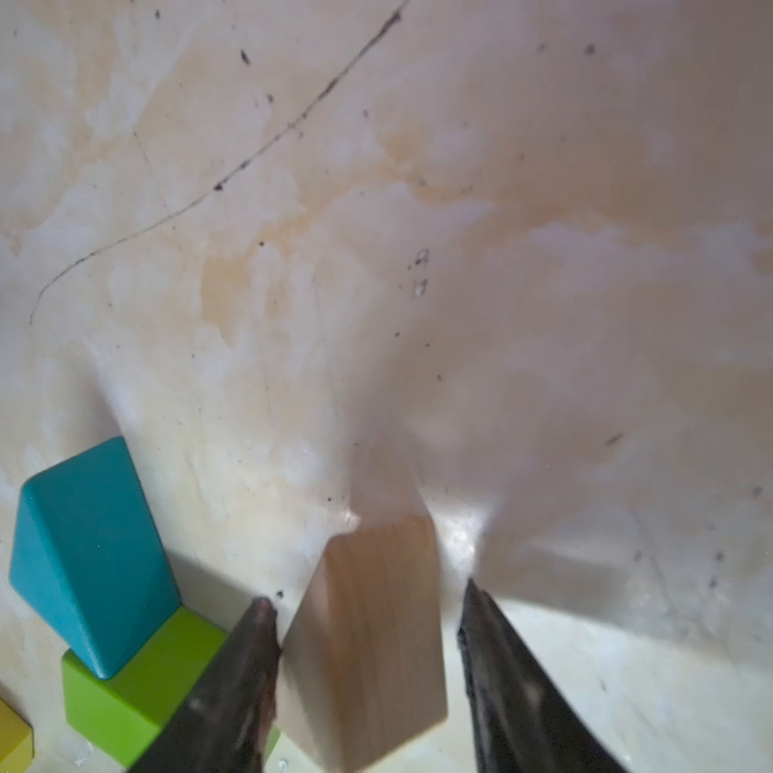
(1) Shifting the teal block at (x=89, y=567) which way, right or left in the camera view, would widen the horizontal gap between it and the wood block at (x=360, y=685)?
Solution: left
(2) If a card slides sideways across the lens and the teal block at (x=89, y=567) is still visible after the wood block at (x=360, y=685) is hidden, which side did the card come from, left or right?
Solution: right
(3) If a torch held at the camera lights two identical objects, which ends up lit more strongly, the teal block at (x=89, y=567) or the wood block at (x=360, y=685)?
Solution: the wood block
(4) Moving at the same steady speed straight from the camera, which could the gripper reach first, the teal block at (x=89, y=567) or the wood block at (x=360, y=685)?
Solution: the wood block
